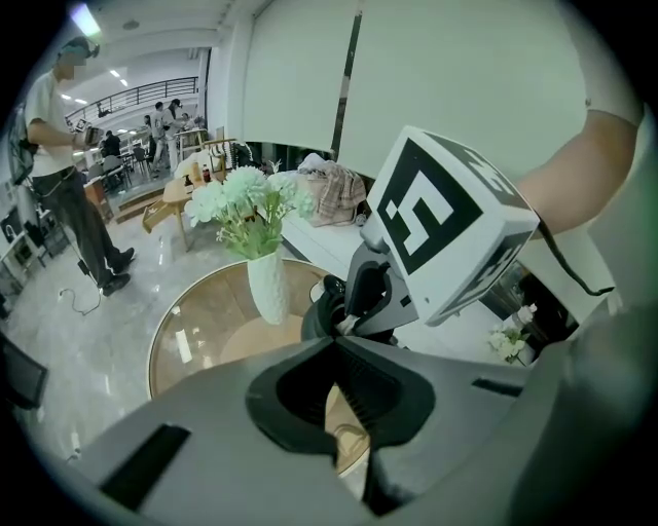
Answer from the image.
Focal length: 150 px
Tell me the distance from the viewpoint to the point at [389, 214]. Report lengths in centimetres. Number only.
11.0

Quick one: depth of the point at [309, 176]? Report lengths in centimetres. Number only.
73.6

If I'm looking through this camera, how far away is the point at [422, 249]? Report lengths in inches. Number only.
3.7

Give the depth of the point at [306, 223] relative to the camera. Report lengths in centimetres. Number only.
91.1

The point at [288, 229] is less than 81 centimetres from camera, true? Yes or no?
no

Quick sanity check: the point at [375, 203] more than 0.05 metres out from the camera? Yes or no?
yes

